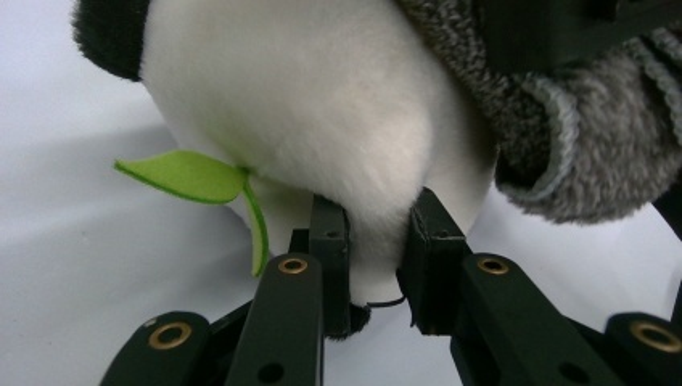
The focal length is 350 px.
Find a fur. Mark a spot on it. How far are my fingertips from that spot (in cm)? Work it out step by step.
Where the fingertips would meet: at (370, 216), depth: about 11.4 cm
Fur: at (378, 266), depth: about 9.6 cm
Ahead = object depth - fingertip depth = 9.6 - 11.4 = -1.8 cm
Right of the fingertips: about 0.1 cm
Down from the fingertips: about 1.3 cm
Straight-line distance = sqrt(ahead^2 + right^2 + down^2) = sqrt((-1.8)^2 + 0.1^2 + 1.3^2) = 2.2 cm
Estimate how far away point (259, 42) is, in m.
0.095
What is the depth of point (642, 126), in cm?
8.6
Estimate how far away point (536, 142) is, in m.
0.094
